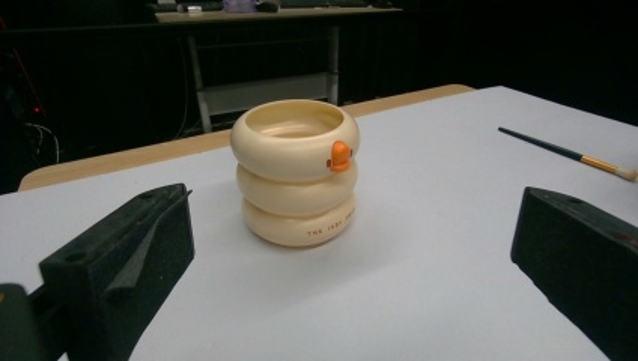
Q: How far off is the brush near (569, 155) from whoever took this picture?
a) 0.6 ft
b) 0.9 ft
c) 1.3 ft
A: c
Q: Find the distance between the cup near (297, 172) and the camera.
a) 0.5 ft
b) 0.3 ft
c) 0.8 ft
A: c
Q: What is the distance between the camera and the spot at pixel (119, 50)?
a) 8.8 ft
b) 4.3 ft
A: b
